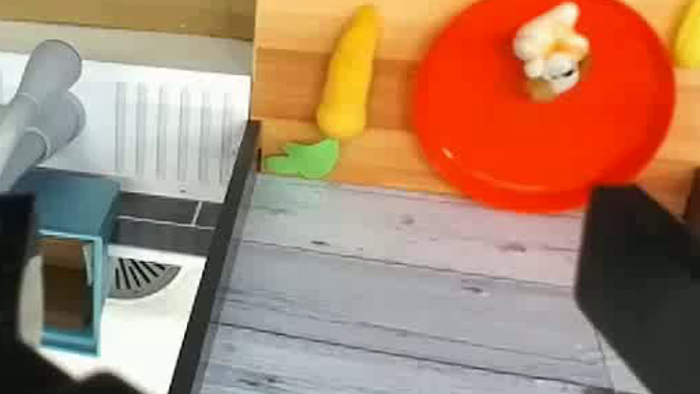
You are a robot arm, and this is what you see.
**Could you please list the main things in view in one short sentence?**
There is a round plate with a small whitish object on it, a long yellow toy with a green end, a blue box-like object, a grey tap-like object and parts of a dark gripper.

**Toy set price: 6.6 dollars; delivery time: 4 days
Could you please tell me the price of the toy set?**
The toy set costs 6.6 dollars.

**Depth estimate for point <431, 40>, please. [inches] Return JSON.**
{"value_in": 31.5}

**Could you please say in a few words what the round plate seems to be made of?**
It looks like smooth plastic.

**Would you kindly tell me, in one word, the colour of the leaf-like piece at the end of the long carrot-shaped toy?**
Green

